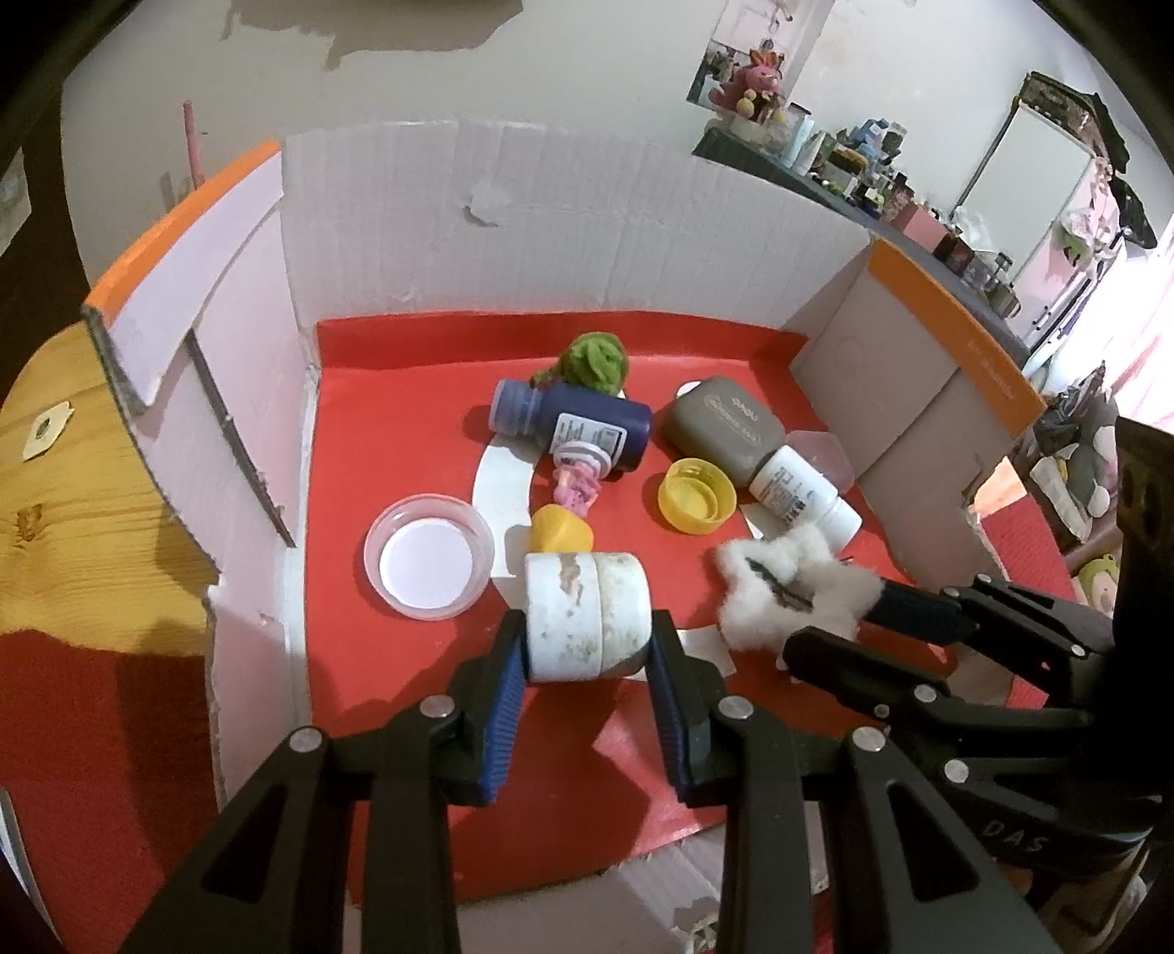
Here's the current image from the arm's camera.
From the camera's view, relative to the yellow cap located at [698, 498], the cardboard box located at [393, 220] is on the left.
Vertical direction in the photo, the dark blue bottle to the cardboard box located at [393, 220]: up.
For horizontal centring in the image, the white cylindrical plastic jar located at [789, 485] has to move to the left.
For the dark blue bottle to get to the white cylindrical plastic jar, it must be dragged across the image to the right.
The answer for where the yellow cap located at [698, 498] is vertically in the image relative to the cardboard box located at [393, 220] is down.
